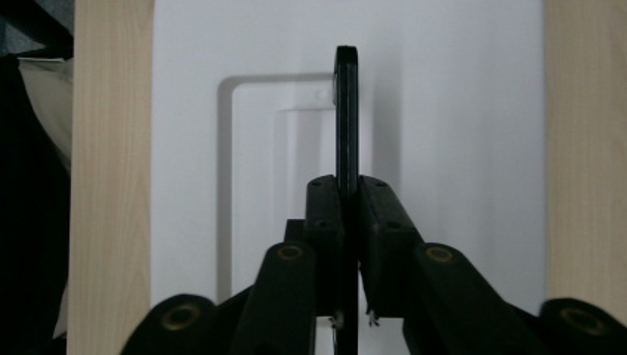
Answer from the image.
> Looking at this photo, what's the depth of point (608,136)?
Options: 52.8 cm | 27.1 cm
27.1 cm
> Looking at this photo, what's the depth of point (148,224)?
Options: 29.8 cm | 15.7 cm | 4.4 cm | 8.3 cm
29.8 cm
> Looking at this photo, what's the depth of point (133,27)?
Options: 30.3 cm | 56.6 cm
30.3 cm
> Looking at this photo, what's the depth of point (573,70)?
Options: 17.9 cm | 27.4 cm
27.4 cm
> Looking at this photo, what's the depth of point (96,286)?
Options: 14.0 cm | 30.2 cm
30.2 cm
